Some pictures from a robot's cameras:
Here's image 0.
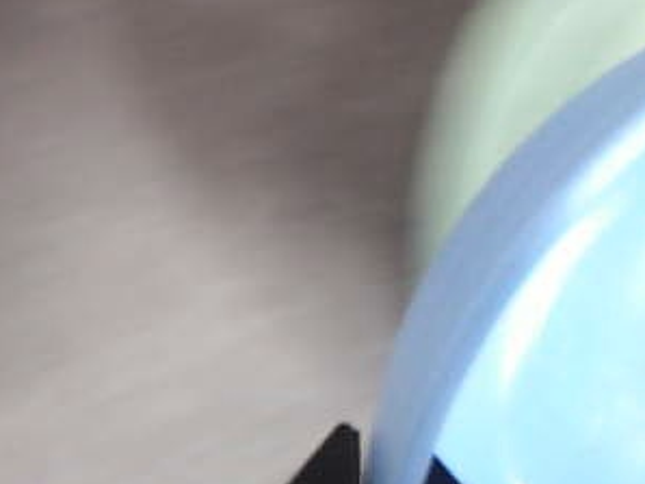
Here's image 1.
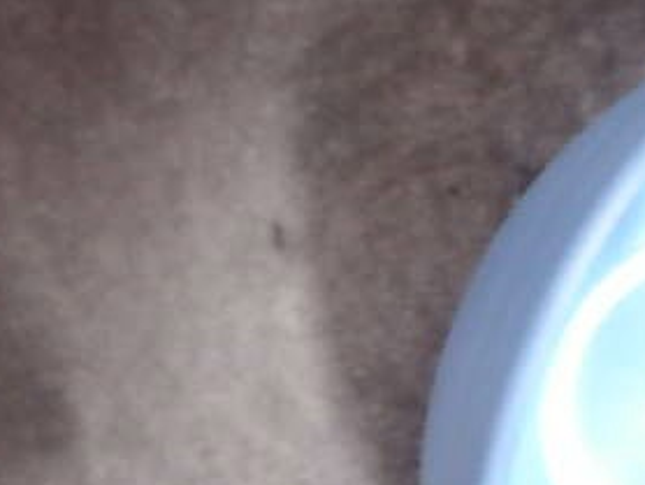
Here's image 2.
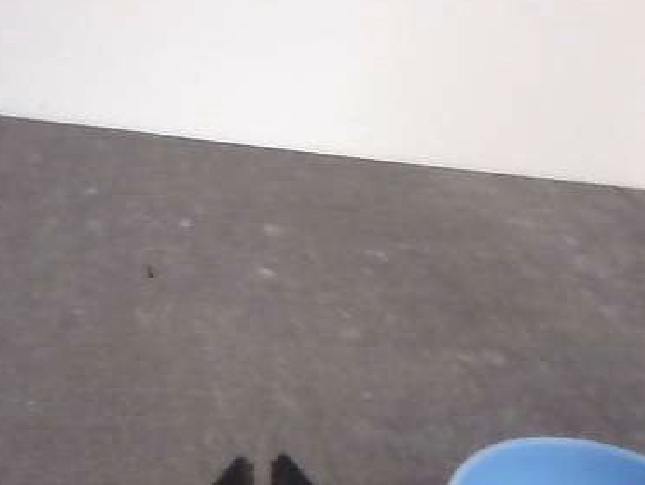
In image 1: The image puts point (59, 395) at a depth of 150 millimeters.
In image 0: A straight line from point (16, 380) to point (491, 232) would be 142 millimeters long.
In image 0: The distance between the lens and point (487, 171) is 224 millimeters.
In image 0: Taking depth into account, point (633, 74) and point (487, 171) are 118 millimeters apart.
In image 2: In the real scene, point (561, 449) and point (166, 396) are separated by 177 millimeters, point to point.
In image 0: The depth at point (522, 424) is 160 millimeters.
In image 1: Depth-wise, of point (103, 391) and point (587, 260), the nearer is point (587, 260).
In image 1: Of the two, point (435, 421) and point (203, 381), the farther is point (203, 381).
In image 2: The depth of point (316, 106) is 744 millimeters.
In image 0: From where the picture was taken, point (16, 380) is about 215 millimeters away.
